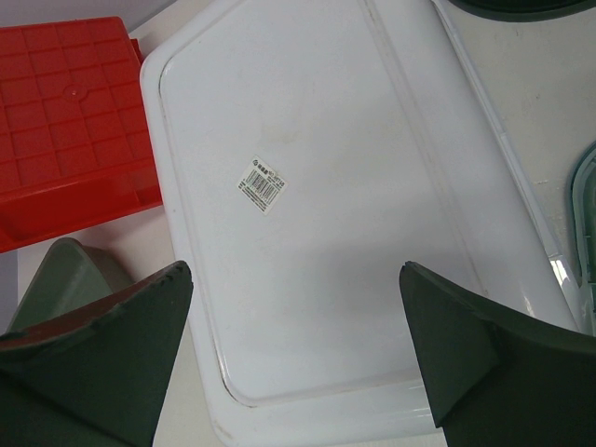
What's the depth of the spot at 388,422 in this frame in m?
0.217 m.
State how much farther from the camera the spot at 22,39 is than the spot at 39,388. Use m.
0.412 m.
Distance, the spot at 112,284 to the spot at 39,388 in m?
0.490 m.
Could you estimate how far the spot at 311,113 is from the camera in m?
0.254 m.
How far from the camera would you say the spot at 377,426 is in m?
0.221 m.
Please report the distance between the lens and the spot at 212,44. Use m.
0.303 m.
From where this photo was taken, how far away is the spot at 112,284 in m?
0.499 m.
